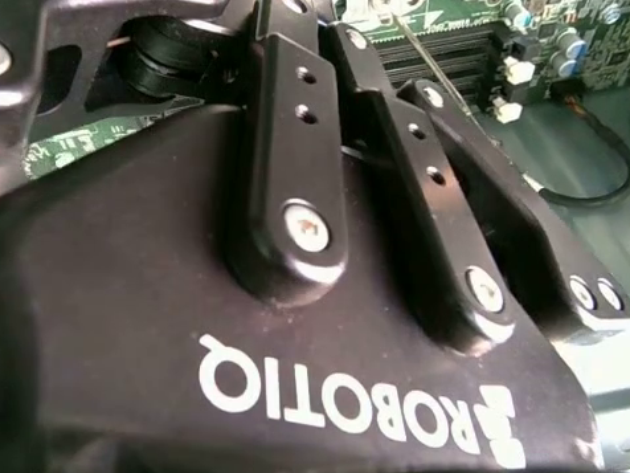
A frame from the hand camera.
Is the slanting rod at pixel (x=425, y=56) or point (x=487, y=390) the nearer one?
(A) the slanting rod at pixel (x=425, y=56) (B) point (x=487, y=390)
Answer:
B
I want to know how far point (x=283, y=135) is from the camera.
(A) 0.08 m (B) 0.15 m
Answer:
A
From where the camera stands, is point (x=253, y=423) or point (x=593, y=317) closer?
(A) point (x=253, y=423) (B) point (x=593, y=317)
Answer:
A
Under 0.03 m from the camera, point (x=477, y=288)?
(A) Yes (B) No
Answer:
B
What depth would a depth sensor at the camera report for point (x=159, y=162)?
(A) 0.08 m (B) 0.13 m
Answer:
A
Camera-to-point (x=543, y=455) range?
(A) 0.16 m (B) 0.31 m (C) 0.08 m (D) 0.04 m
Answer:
C
